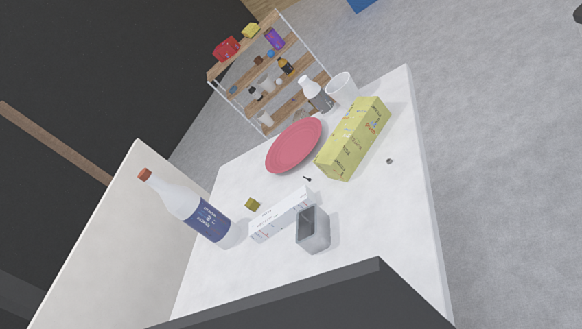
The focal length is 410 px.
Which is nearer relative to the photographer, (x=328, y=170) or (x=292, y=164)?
(x=328, y=170)

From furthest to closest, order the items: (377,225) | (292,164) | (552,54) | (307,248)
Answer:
(552,54) → (292,164) → (307,248) → (377,225)

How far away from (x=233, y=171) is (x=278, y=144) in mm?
216

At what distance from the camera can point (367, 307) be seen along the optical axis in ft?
1.74

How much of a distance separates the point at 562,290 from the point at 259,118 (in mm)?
1724

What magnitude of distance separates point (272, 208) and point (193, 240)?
54.5cm

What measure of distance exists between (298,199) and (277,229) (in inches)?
3.81

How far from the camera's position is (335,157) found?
917mm

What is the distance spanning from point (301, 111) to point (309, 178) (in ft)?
5.20

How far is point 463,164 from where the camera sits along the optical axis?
180.7 cm

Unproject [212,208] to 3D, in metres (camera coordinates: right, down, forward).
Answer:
(-0.202, 0.112, 1.060)

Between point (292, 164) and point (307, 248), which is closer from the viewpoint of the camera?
point (307, 248)

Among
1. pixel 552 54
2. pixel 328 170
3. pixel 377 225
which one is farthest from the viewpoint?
pixel 552 54

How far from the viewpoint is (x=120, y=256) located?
1.20 m

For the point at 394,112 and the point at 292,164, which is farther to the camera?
the point at 292,164

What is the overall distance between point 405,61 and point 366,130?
1.86 meters

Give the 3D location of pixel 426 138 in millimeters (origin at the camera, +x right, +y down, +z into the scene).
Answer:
(677, -132, 2063)

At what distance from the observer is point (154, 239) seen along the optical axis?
1.32 metres

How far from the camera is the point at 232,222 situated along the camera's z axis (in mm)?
1099

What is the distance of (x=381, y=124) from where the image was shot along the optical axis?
0.98 meters

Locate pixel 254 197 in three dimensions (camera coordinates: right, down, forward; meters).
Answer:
(-0.105, 0.093, 1.178)

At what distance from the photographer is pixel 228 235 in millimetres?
1075

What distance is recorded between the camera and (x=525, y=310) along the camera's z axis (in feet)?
4.22
